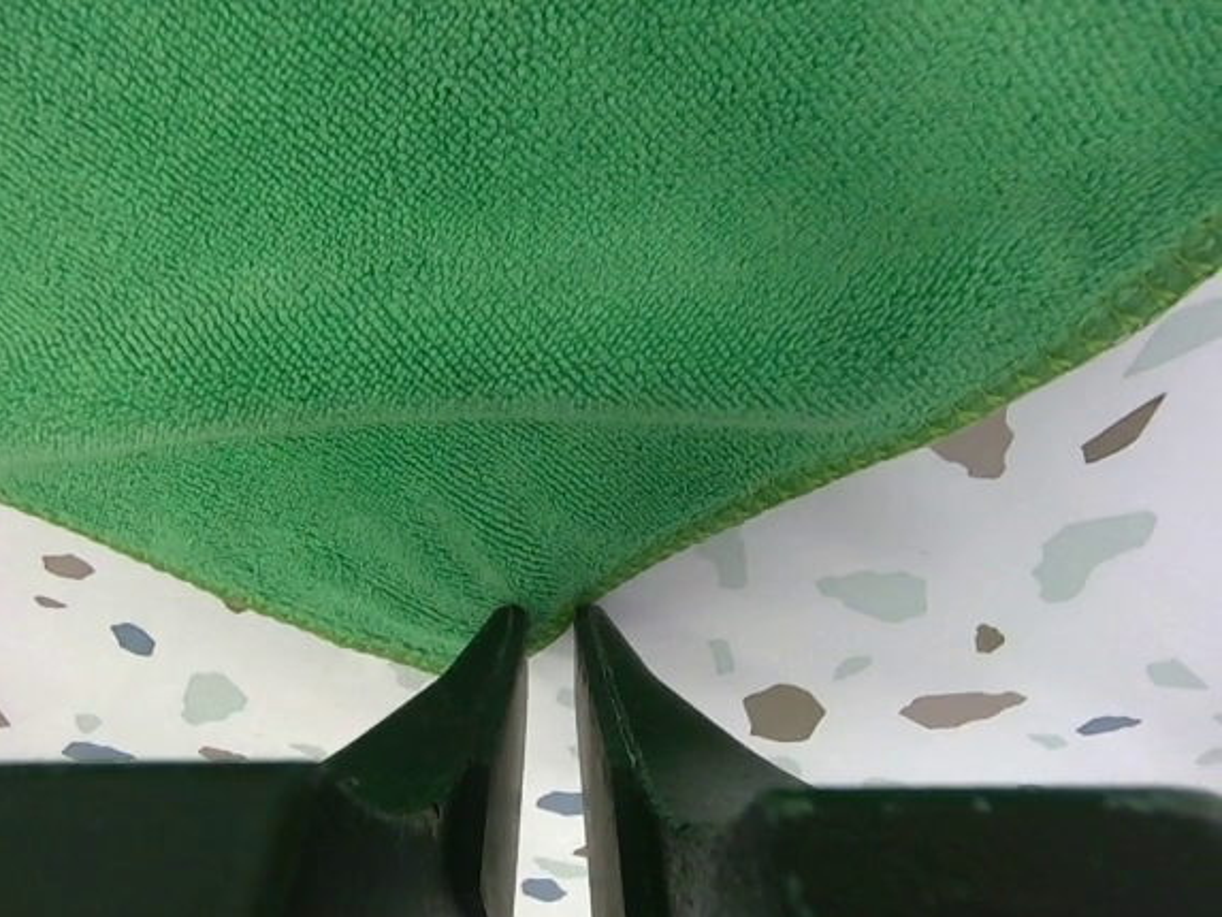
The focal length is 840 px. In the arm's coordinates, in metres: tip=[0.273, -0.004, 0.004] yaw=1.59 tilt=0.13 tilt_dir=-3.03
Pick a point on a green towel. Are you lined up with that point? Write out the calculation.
Green towel: at (395, 318)
Going straight down, the gripper lands at: (548, 625)
Offset right in the image ≈ -0.019 m
Offset up in the image ≈ 0.062 m
Image right, in the arm's axes = (cos(yaw), sin(yaw)) = (cos(1.59), sin(1.59)) = (-0.019, 1.000)
Image up, in the arm's axes = (-sin(yaw), cos(yaw)) = (-1.000, -0.019)
Move = offset right × image right + offset up × image up = -0.019 × (-0.019, 1.000) + 0.062 × (-1.000, -0.019) = (-0.062, -0.020) m
Goal = tip + move = (0.273, -0.004) + (-0.062, -0.020) = (0.211, -0.024) m
Length of the move = √((-0.062)² + (-0.020)²) = 0.065 m
Lined up (within 0.02 m)? 0.065 ≥ 0.02, so no
